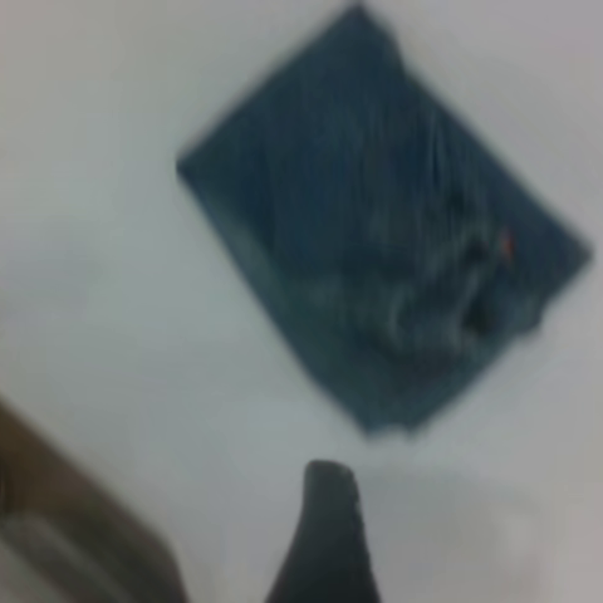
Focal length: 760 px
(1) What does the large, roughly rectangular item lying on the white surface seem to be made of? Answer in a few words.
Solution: Dark blue fabric
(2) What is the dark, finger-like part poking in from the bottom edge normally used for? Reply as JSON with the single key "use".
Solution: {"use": "gripping and picking up objects"}
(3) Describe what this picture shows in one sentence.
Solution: A blurry view from above shows a piece of dark blue fabric, somewhat crumpled on one side, lying on a white surface, with a dark gripper finger at the bottom edge and something brown in the lower left corner.
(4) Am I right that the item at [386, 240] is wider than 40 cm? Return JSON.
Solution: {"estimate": false}
